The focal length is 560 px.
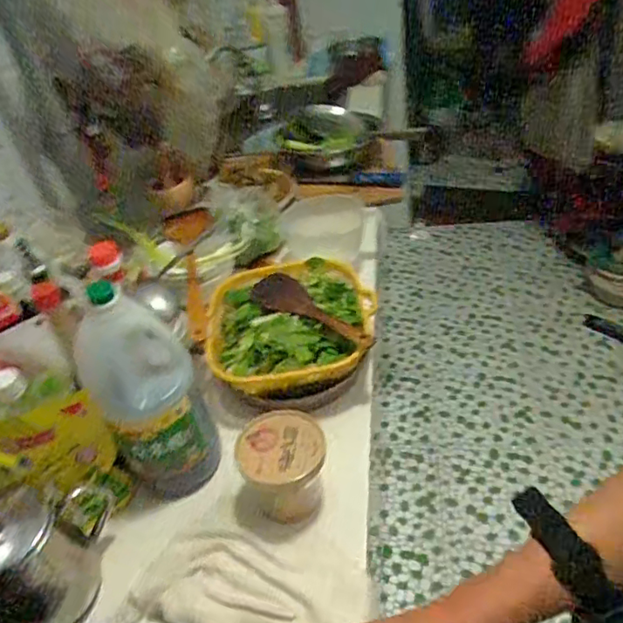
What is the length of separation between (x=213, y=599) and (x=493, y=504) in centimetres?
119.3

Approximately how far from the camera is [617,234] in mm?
2144

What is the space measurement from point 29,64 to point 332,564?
3.027ft

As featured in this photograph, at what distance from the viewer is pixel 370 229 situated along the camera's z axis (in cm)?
115.5

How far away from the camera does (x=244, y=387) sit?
0.75 metres

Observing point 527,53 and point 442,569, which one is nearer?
point 527,53

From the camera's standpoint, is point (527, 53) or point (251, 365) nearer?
point (251, 365)

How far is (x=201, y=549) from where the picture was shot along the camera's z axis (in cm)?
65.5

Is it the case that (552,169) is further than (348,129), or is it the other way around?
(552,169)

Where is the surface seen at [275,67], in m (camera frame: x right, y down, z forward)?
(-0.144, -0.967, 2.231)

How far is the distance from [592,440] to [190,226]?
1369 millimetres

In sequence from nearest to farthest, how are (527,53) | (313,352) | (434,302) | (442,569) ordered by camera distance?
(313,352)
(527,53)
(442,569)
(434,302)

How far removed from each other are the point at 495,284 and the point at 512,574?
224.6 centimetres

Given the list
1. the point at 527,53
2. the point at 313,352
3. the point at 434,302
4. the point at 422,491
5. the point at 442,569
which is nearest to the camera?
the point at 313,352

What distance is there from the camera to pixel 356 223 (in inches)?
45.85

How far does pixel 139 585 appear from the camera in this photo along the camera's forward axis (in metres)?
0.62

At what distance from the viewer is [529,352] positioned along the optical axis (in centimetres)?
207.9

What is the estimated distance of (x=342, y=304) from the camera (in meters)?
0.83

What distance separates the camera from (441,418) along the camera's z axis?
1873mm

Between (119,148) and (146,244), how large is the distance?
20.9 centimetres

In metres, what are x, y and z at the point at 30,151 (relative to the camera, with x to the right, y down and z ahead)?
(-0.520, -0.297, 1.044)

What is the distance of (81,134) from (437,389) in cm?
139.3

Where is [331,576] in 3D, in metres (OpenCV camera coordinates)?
(0.022, 0.291, 0.617)
